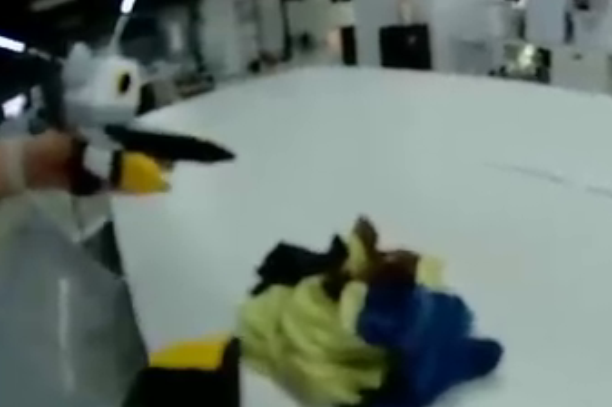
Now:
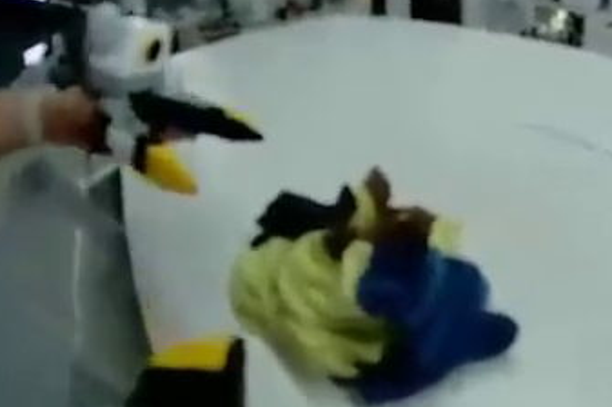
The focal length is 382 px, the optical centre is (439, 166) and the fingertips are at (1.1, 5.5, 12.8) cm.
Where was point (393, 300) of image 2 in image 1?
[389, 331]
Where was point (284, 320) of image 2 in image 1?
[290, 357]
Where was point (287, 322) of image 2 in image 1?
[294, 358]
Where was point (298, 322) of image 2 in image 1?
[304, 358]
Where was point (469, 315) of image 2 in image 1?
[456, 342]
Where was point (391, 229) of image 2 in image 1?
[381, 270]
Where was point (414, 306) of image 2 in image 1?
[407, 336]
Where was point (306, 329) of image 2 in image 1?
[312, 363]
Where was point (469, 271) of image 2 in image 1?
[454, 303]
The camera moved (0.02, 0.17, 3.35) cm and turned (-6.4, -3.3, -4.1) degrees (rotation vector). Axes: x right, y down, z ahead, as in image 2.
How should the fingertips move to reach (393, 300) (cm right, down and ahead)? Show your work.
In image 1: (389, 331)
Lens distortion: too large to triangulate
Depth ≈ 19.5 cm
Right of the camera ≈ -2.5 cm
Down from the camera ≈ 7.2 cm
From the fingertips = (right, down, depth) - fingertips = (-2.5, 7.2, 19.5) - (1.1, 5.5, 12.8) = (-3.6, 1.7, 6.7) cm
Is that point where the fingertips would close? no
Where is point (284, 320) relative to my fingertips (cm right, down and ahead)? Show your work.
In image 1: (290, 357)
Lens distortion: too large to triangulate
Depth ≈ 23.0 cm
Right of the camera ≈ -10.6 cm
Down from the camera ≈ 10.5 cm
From the fingertips = (right, down, depth) - fingertips = (-10.6, 10.5, 23.0) - (1.1, 5.5, 12.8) = (-11.7, 5.0, 10.2) cm
Is that point where the fingertips would close? no
